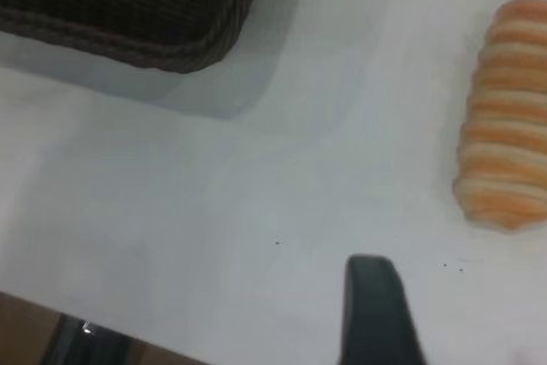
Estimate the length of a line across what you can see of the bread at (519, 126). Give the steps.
Real size ~ 14.6 cm
Edges: (499, 227), (545, 0)
Size in pixels = sqrt((545 - 499)**2 + (227 - 0)**2) = 232 px
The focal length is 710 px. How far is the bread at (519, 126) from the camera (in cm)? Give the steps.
Distance = focal length * real size / size in pixels = 710 * 14.6 / 232 = 44.7 cm
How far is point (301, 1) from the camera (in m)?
0.531
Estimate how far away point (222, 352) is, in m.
0.464
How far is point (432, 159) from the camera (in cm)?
47.4
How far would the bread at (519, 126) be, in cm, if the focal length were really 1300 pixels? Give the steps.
Distance = focal length * real size / size in pixels = 1300 * 14.6 / 232 = 81.8 cm
